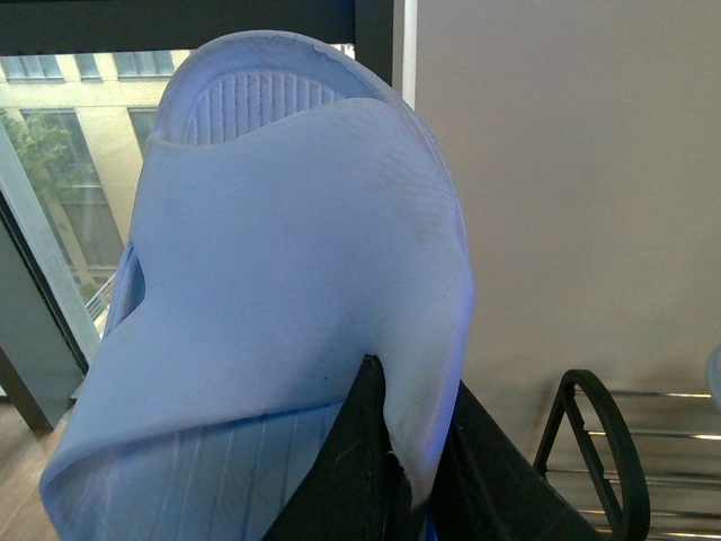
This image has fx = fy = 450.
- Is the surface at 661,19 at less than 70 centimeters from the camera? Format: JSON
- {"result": true}
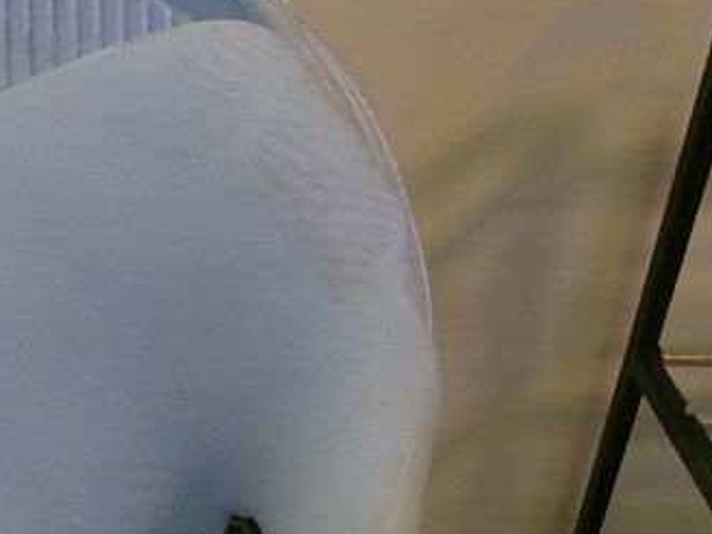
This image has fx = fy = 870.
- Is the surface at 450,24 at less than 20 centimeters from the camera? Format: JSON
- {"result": false}
